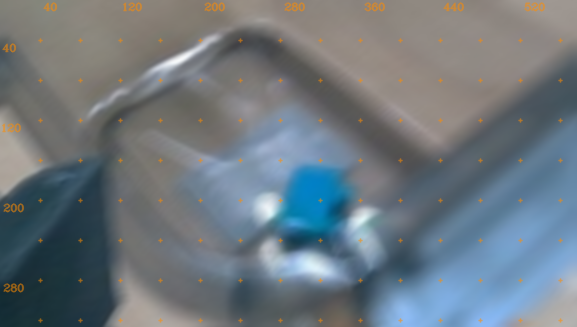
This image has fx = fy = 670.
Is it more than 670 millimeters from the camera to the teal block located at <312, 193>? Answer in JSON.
{"result": false}
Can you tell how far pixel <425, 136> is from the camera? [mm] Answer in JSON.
{"result_mm": 310}
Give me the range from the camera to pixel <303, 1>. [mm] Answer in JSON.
{"result_mm": 338}
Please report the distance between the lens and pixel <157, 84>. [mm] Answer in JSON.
{"result_mm": 352}
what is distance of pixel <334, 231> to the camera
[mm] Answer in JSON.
{"result_mm": 270}
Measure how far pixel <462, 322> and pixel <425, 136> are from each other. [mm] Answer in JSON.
{"result_mm": 179}
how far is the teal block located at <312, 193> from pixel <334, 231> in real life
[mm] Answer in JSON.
{"result_mm": 18}
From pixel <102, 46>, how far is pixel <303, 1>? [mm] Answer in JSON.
{"result_mm": 105}
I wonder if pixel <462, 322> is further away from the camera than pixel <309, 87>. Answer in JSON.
{"result": false}
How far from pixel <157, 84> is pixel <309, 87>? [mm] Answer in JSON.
{"result_mm": 82}
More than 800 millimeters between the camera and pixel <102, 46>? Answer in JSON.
{"result": false}
